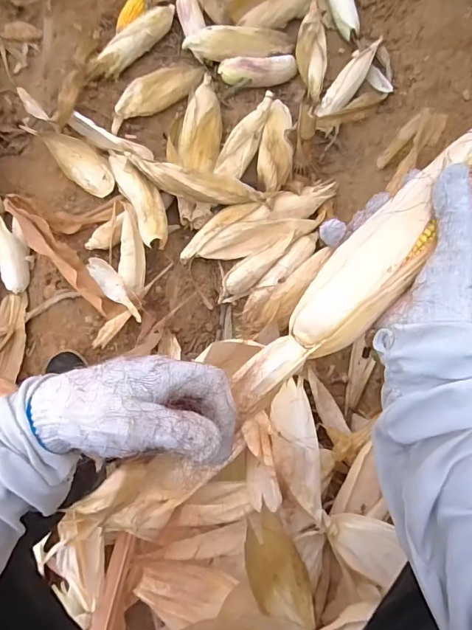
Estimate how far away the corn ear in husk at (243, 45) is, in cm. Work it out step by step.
Edges: (181, 45), (293, 45)
Physical size ≈ 24.8 cm
Size in pixels = 293 - 181 = 112 px
Focal length ≈ 430 px
Depth = focal length * physical size / size in pixels = 430 * 24.8 / 112 = 95.2 cm
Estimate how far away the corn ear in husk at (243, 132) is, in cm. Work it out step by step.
Edges: (268, 90), (226, 176)
Physical size ≈ 19.7 cm
Size in pixels = sqrt((268 - 226)^2 + (176 - 90)^2) = 96 px
Depth = focal length * physical size / size in pixels = 430 * 19.7 / 96 = 88.2 cm
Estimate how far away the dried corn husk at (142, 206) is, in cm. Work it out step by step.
Edges: (118, 154), (162, 249)
Physical size ≈ 20.9 cm
Size in pixels = sqrt((162 - 118)^2 + (249 - 154)^2) = 105 px
Depth = focal length * physical size / size in pixels = 430 * 20.9 / 105 = 85.6 cm
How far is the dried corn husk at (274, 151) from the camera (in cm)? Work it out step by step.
Edges: (277, 99), (272, 192)
Physical size ≈ 19.2 cm
Size in pixels = sqrt((277 - 272)^2 + (192 - 99)^2) = 93 px
Depth = focal length * physical size / size in pixels = 430 * 19.2 / 93 = 88.8 cm
